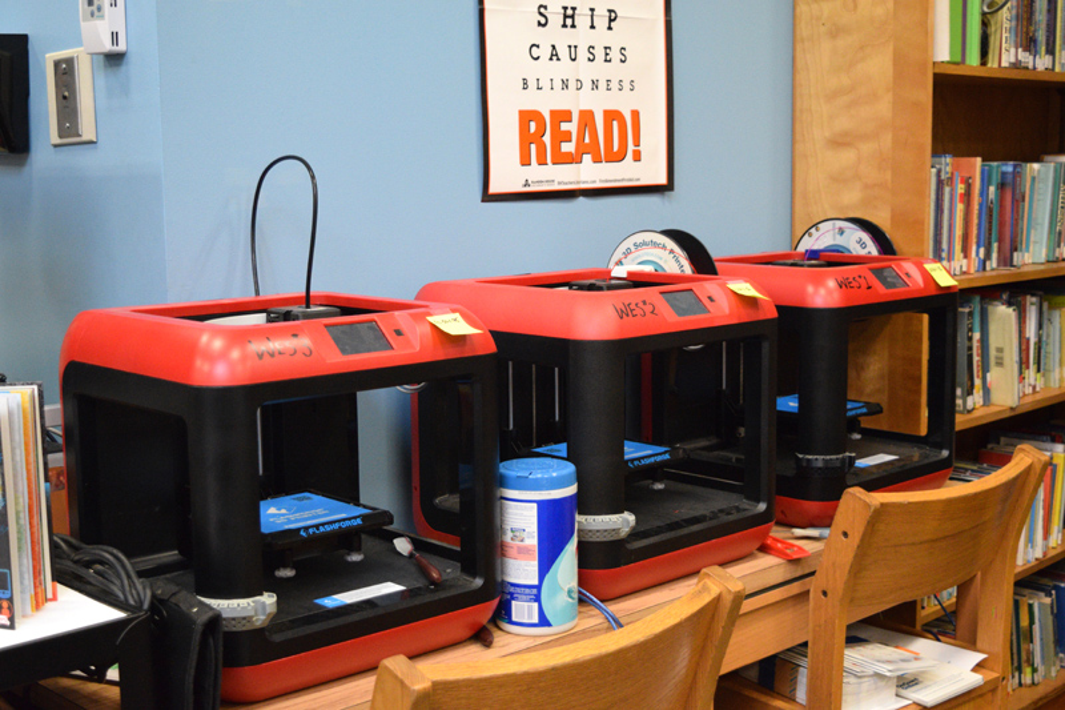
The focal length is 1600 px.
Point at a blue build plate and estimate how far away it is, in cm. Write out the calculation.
Position in the image: (316, 516)
Endpoints: (260, 516), (390, 517)
Size in pixels = sqrt((390 - 260)**2 + (517 - 516)**2) = 130 px
Actual size ~ 15.9 cm
Distance = focal length * actual size / size in pixels = 1600 * 15.9 / 130 = 195.7 cm
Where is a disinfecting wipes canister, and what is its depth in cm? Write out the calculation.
Position in the image: (538, 545)
Endpoints: (538, 458), (538, 634)
Size in pixels = 634 - 458 = 176 px
Actual size ~ 22.5 cm
Distance = focal length * actual size / size in pixels = 1600 * 22.5 / 176 = 204.5 cm
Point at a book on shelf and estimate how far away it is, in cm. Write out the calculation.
Position in the image: (1003, 355)
Endpoints: (1000, 301), (1004, 405)
Size in pixels = sqrt((1004 - 1000)**2 + (405 - 301)**2) = 104 px
Actual size ~ 21.4 cm
Distance = focal length * actual size / size in pixels = 1600 * 21.4 / 104 = 329.2 cm
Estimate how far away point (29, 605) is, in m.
1.727
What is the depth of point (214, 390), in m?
1.767
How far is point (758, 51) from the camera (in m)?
3.061
